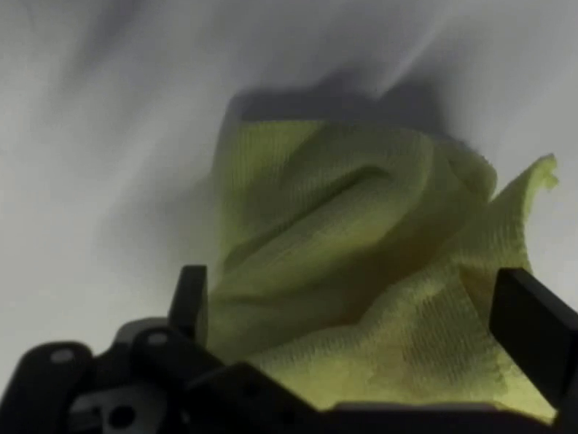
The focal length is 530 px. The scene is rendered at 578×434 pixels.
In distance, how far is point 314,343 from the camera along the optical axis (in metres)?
0.177

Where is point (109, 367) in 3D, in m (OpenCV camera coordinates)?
(-0.038, 0.032, 0.111)

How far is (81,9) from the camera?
186mm

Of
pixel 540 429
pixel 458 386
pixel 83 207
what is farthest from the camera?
pixel 83 207

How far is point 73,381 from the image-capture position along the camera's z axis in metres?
0.097

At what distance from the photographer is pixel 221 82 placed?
0.205 m

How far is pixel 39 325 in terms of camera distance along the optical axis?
0.235 meters

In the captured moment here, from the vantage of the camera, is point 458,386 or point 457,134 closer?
point 458,386

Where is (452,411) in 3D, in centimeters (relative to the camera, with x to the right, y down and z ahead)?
(2.9, 3.5, 9.8)

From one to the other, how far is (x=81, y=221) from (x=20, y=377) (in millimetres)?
129

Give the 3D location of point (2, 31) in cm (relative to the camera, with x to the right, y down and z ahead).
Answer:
(-10.2, -6.7, 18.4)

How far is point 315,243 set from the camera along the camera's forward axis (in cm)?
19.6

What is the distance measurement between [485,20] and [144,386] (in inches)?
7.22

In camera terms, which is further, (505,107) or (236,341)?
(505,107)

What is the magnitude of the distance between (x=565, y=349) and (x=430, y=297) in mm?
54

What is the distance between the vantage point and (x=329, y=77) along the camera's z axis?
8.29 inches

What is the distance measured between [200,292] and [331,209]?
0.075 meters

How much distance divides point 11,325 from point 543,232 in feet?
0.805

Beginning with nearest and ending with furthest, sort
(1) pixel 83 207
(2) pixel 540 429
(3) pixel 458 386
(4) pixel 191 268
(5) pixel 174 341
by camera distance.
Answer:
1. (2) pixel 540 429
2. (5) pixel 174 341
3. (4) pixel 191 268
4. (3) pixel 458 386
5. (1) pixel 83 207

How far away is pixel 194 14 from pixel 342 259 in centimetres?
10.5

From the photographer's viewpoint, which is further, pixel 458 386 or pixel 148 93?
pixel 148 93

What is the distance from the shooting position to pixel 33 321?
23.4 cm

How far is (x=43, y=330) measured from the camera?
23.6cm
